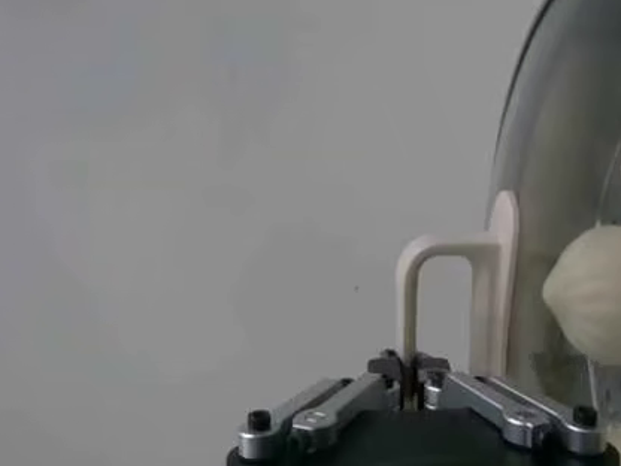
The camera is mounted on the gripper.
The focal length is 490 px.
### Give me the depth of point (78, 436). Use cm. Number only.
60.1

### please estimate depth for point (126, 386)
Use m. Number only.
0.583

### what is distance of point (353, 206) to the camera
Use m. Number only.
0.516

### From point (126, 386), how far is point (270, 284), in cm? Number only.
20.8

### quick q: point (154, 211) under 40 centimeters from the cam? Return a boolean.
false

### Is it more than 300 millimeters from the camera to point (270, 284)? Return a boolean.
true

